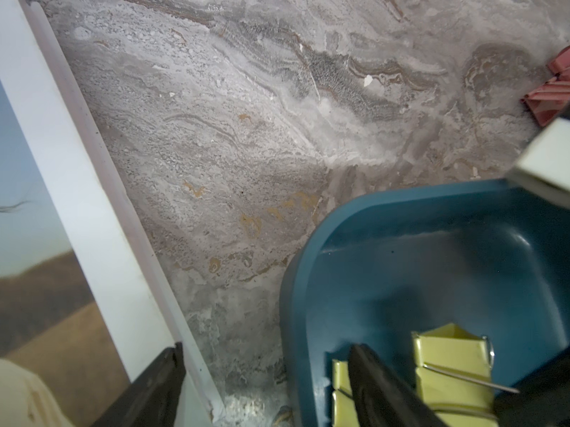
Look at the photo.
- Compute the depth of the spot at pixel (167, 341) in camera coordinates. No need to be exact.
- 9 cm
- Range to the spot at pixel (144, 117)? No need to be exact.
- 15 cm
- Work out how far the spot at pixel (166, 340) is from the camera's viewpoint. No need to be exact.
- 9 cm
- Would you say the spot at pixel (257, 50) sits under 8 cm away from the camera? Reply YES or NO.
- NO
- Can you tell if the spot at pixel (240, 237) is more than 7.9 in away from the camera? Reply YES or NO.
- NO
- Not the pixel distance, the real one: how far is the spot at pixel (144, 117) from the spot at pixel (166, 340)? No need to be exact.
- 13 cm
